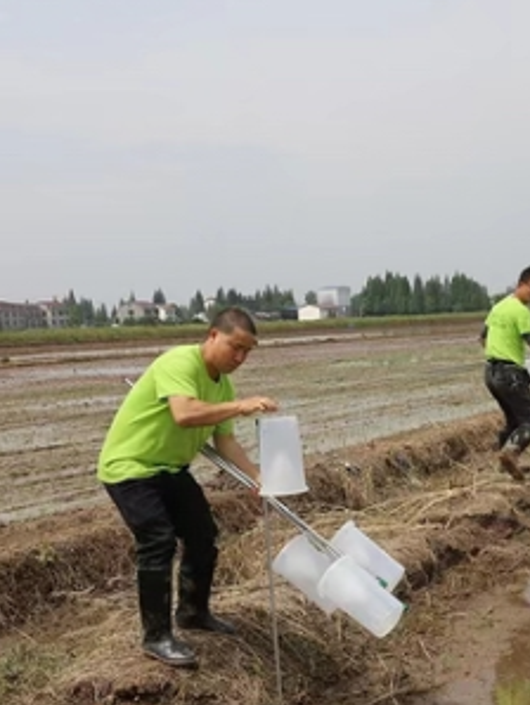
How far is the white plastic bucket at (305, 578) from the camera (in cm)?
412.1
